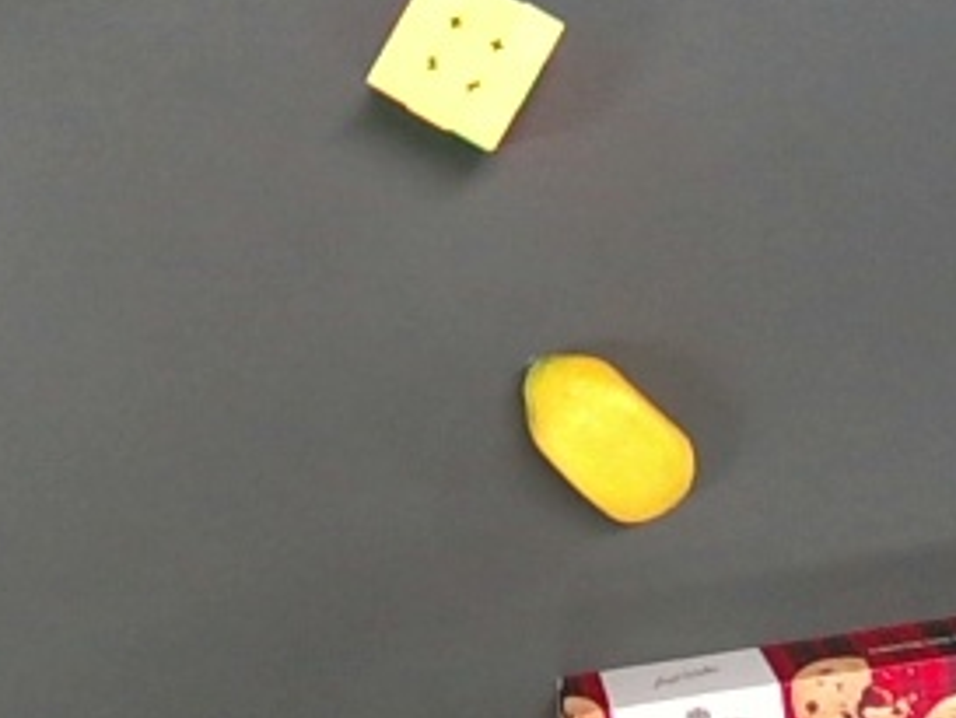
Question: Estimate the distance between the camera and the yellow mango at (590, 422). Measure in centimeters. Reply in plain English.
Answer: Close to 55.5 cm.

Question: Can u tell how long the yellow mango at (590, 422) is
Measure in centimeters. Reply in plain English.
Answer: It measures roughly 8.4 cm.

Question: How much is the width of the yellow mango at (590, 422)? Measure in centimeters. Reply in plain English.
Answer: Looks like 4.6 cm.

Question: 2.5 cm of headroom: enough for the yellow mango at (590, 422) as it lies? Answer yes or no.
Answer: No

